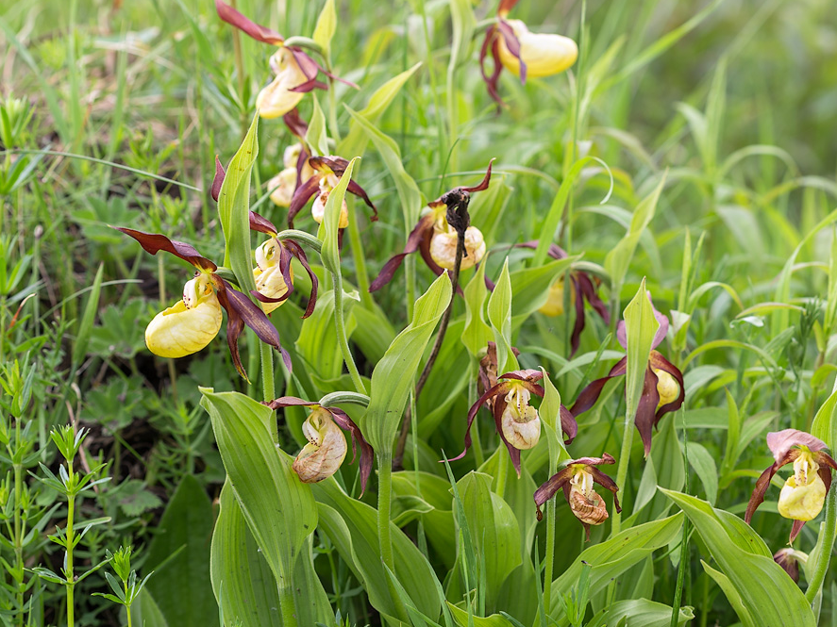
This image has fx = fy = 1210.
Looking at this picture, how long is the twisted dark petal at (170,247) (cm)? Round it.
About 5 centimetres
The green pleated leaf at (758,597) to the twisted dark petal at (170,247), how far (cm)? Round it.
About 29 centimetres
